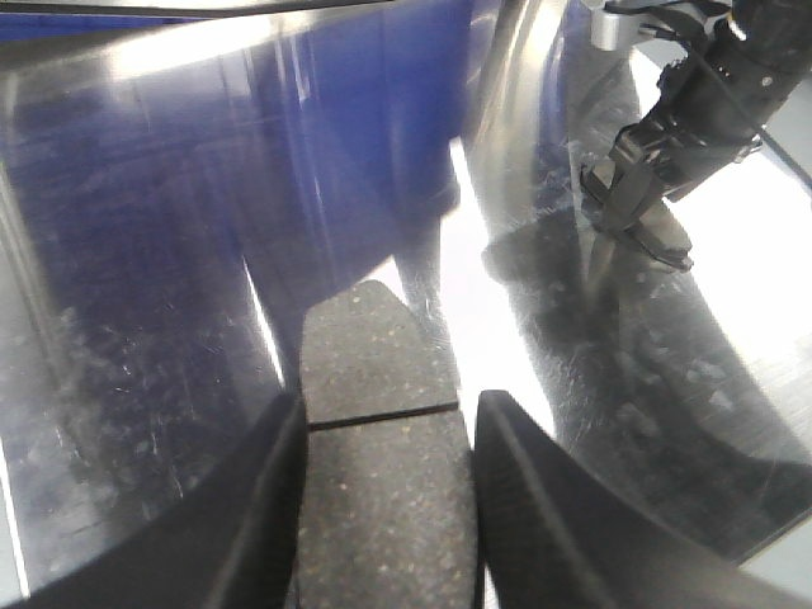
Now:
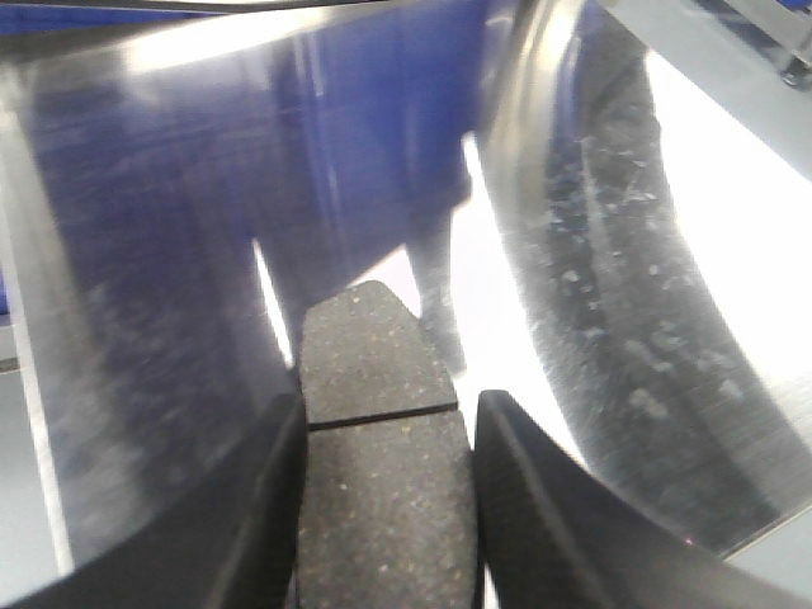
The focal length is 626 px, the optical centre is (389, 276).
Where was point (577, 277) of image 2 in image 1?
[564, 287]
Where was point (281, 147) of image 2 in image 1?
[260, 158]
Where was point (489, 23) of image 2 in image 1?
[473, 24]
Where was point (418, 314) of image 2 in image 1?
hidden
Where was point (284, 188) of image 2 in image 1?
[264, 200]
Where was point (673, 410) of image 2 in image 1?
[662, 425]
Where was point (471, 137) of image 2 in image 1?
[458, 143]
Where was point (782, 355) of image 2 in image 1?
[772, 364]
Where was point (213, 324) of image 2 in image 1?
[191, 346]
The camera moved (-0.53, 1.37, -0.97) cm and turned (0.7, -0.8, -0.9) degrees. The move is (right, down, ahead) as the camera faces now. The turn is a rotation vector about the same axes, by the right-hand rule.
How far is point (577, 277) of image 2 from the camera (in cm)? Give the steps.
Match in image 1: (564, 287)
Lens distortion: small
Corrected for the turn = (564, 287) rotated by (-0.7, 0.8, 0.9) degrees = (573, 298)
Parallax in y = 298 − 277 = 21 px
Pixels from centre = 298 − 276 = 22 px
Depth = (focal length × move down − pixels from centre × move ahead) / parallax = (626 × 1.37 − 22 × (-0.97)) / 21 = (857.62 − (-21.34)) / 21 = 878.96 / 21 = 41.9 cm
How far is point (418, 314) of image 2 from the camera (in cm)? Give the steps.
Match in image 1: hidden, so can't triangulate
Estimated depth ≈ 38.3 cm
